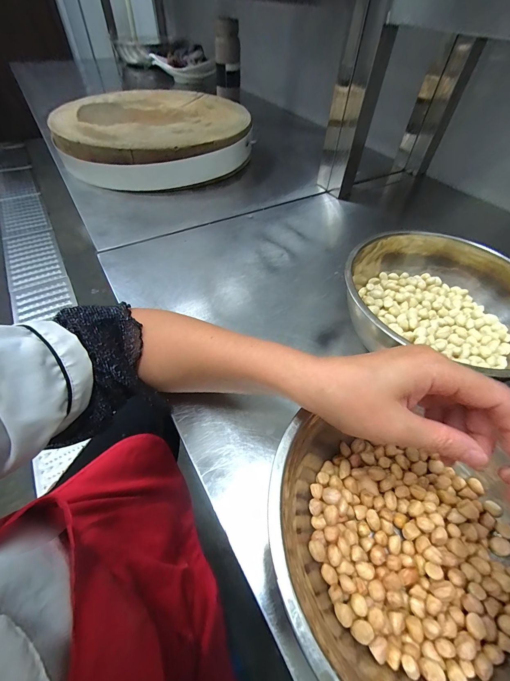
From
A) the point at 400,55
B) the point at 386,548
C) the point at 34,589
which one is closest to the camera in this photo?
the point at 34,589

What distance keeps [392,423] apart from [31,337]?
268 millimetres

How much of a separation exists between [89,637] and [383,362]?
0.272 metres

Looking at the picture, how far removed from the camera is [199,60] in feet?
3.964

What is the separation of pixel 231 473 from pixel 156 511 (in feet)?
1.078

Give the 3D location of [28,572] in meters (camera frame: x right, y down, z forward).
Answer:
(-0.144, 0.147, 0.185)

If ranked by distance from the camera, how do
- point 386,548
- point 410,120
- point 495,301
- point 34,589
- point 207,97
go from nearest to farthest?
point 34,589 < point 386,548 < point 495,301 < point 410,120 < point 207,97

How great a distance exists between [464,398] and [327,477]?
0.431 feet

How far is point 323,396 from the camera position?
19.6 centimetres

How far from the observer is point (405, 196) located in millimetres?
809

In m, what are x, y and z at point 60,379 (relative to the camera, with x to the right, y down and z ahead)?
(-0.151, 0.030, 0.227)

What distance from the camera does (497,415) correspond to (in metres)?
0.173

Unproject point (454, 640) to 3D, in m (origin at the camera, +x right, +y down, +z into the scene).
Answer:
(0.132, 0.199, 0.194)

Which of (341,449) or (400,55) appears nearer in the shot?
(341,449)

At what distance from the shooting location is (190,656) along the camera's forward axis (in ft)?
1.282

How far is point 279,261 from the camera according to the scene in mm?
487

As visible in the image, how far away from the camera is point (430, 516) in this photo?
24.1 centimetres

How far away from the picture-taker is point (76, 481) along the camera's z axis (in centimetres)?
48.0

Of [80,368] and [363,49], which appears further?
[363,49]

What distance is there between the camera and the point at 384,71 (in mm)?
507

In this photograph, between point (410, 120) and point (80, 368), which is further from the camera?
point (410, 120)

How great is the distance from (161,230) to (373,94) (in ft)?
1.501

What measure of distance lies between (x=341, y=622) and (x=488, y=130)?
36.43 inches
